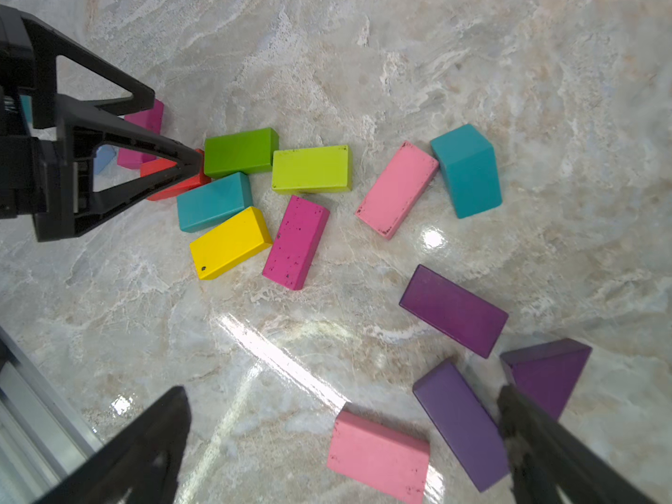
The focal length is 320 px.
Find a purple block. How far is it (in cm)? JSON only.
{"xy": [458, 423], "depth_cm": 18.5}
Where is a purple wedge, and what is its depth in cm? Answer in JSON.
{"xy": [551, 375], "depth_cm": 16.5}
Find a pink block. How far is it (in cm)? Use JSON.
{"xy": [378, 457], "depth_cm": 19.2}
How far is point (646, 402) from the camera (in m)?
0.177
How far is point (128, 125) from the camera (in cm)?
16.6
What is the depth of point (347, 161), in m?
0.229
